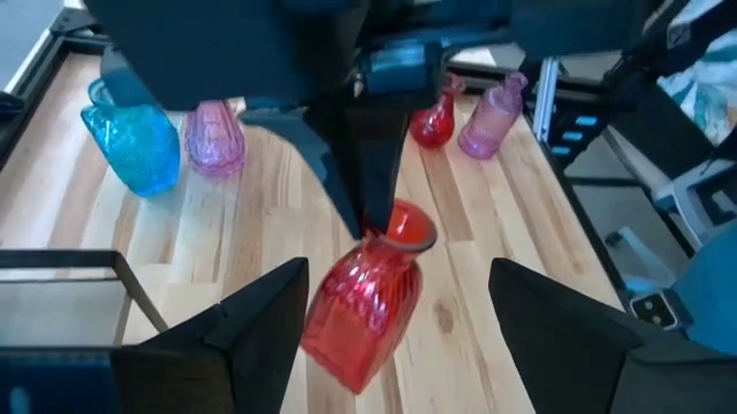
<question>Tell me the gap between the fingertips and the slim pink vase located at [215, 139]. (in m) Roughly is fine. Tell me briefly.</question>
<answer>0.38 meters, roughly.</answer>
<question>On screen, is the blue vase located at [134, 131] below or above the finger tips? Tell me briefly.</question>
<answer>In the picture, the blue vase located at [134, 131] is above the finger tips.</answer>
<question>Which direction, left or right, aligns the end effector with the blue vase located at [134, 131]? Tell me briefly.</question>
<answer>For the blue vase located at [134, 131], it's left.</answer>
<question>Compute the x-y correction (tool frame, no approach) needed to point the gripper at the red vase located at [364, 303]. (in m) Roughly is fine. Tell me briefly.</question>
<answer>That's 0.01 meters to the left and 0.05 meters down.</answer>
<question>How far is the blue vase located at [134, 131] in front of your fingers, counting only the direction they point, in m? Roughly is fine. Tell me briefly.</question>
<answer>0.26 meters.</answer>
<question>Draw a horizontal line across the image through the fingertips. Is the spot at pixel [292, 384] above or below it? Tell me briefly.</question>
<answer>The spot at pixel [292, 384] appears below the fingertips in the image.</answer>
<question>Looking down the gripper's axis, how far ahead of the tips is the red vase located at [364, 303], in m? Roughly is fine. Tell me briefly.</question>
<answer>Something like 0.06 meters.</answer>
